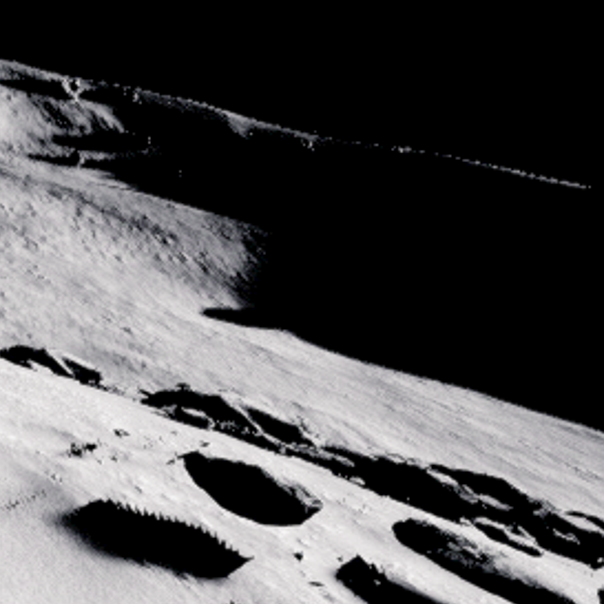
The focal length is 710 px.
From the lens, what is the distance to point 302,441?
1000 centimetres

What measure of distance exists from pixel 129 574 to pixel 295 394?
3611 centimetres

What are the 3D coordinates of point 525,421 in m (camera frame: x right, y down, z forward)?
(15.30, 7.95, 51.65)

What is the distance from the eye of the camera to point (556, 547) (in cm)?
972

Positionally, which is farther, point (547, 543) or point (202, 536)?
point (547, 543)

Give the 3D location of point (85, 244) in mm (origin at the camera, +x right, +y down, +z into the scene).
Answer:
(-20389, -5511, 64936)

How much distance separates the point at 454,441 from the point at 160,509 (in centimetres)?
3783

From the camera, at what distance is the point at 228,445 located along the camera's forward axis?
638 cm

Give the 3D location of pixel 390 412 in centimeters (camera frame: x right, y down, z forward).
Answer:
(491, 608, 4202)

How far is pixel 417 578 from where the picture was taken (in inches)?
184

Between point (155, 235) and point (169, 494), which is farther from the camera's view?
point (155, 235)

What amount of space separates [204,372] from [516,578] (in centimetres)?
3401

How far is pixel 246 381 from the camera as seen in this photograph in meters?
38.4

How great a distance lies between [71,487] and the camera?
3.80 metres

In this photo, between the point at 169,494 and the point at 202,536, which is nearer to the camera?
the point at 202,536

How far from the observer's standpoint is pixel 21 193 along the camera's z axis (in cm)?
7257

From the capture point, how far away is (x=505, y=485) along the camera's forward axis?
1092 cm

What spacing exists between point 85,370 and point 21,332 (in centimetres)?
2542

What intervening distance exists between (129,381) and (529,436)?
27.7m

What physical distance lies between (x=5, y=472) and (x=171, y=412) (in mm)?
3725

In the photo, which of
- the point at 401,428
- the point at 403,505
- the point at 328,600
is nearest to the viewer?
the point at 328,600

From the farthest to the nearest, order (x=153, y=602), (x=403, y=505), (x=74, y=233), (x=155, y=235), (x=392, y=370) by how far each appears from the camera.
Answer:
(x=155, y=235)
(x=74, y=233)
(x=392, y=370)
(x=403, y=505)
(x=153, y=602)

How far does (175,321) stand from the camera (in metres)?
50.9
